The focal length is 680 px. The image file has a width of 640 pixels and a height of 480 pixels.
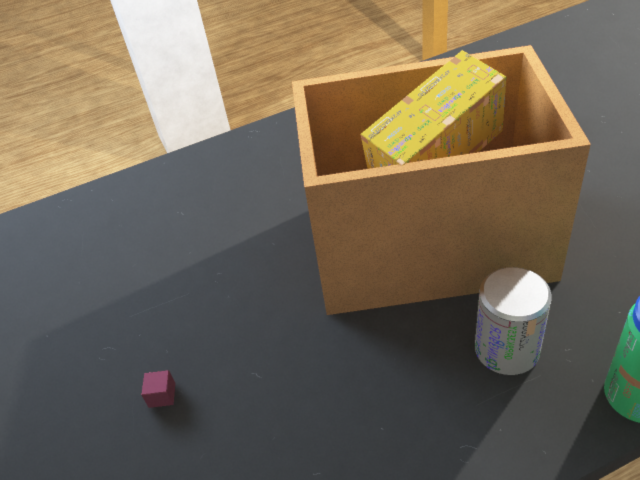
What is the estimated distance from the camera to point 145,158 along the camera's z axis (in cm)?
260.8

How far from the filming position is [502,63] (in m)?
0.84

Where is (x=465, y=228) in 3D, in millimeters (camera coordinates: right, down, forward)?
(166, -13, 777)

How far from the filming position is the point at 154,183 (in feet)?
3.57

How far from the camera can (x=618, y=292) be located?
84.0cm

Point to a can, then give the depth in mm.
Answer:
[511,320], 702 mm

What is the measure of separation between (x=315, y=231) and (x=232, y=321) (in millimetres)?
198

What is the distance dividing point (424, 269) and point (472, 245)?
2.54 inches

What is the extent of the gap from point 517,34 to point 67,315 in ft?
3.05

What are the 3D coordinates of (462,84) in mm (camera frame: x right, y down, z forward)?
(158, -173, 755)

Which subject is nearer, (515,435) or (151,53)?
(515,435)

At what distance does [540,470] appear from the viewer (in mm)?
698

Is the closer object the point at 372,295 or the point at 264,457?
the point at 264,457

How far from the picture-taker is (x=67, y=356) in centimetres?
86.9

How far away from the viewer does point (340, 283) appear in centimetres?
82.6

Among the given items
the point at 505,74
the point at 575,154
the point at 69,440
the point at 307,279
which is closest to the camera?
the point at 575,154

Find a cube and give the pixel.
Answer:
(158, 389)

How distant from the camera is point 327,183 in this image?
0.71 metres

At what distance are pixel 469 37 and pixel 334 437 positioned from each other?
8.291ft
